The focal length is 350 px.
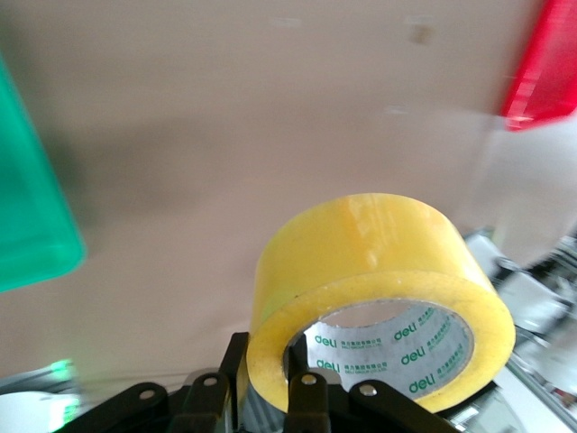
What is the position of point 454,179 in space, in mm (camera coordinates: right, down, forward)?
(363, -92, 772)

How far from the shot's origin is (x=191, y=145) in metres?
0.453

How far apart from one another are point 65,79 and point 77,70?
0.016 m

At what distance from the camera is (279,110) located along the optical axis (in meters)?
0.484

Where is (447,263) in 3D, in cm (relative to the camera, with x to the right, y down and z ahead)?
(5.3, 1.5, 11.8)

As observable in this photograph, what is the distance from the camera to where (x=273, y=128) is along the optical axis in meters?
0.496

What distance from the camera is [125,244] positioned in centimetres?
48.8

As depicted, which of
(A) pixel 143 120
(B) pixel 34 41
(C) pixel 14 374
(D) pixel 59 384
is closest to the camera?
(B) pixel 34 41

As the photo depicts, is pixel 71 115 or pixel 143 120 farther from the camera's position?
pixel 143 120

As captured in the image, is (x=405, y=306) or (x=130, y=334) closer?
(x=405, y=306)

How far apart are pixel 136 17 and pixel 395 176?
49.6 centimetres

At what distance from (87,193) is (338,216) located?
39.6 centimetres

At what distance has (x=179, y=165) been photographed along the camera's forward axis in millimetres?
461

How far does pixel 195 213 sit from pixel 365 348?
1.239 feet

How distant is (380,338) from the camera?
193 millimetres

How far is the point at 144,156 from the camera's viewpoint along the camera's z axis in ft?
1.419

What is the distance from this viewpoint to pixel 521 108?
2.376 ft

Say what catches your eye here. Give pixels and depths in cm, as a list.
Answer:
- tape [379,261]: 11.4 cm
